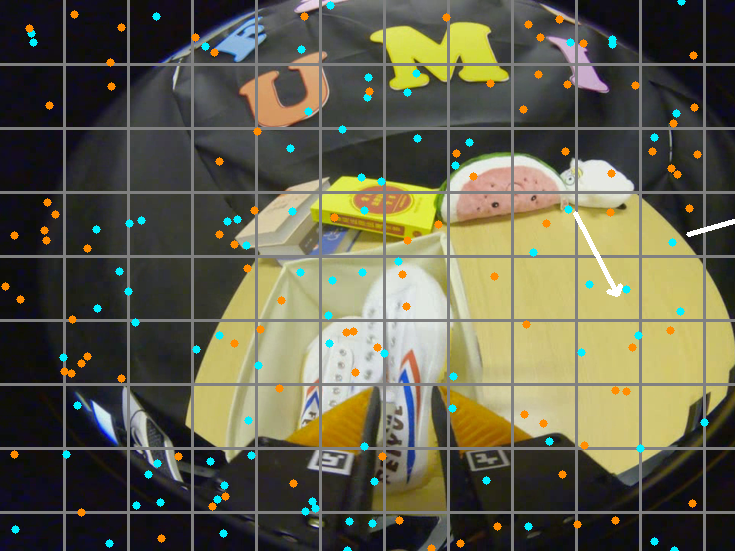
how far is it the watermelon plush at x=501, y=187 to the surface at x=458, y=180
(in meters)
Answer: 0.090
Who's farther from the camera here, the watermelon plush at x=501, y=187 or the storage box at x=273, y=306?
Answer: watermelon plush
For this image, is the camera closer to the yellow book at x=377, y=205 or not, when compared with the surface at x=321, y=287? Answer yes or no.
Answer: No.
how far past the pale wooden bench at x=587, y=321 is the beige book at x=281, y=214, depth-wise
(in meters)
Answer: 0.298
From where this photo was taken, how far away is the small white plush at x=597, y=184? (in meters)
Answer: 0.327
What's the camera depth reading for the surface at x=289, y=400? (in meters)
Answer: 0.225
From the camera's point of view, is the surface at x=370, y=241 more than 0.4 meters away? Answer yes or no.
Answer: Yes.
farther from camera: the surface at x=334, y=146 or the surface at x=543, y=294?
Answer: surface at x=334, y=146
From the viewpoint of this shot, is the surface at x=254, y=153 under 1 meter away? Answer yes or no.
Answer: Yes.
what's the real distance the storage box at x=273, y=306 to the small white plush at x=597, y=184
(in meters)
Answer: 0.665
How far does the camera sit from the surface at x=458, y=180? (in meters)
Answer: 0.446
